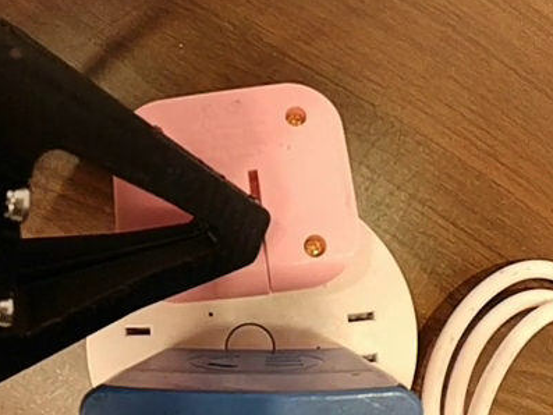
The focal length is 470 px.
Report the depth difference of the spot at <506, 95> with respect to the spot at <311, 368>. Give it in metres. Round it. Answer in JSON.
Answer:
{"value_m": 0.07}
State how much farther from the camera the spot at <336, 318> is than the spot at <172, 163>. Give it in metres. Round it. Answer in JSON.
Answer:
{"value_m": 0.07}
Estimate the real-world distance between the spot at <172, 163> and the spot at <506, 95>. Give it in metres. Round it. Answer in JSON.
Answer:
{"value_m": 0.15}
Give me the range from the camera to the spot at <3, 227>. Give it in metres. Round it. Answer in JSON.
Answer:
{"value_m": 0.07}
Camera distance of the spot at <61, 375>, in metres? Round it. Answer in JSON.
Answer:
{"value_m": 0.16}
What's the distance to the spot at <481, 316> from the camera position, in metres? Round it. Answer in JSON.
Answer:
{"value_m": 0.17}
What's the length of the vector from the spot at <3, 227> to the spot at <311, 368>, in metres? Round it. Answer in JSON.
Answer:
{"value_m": 0.07}
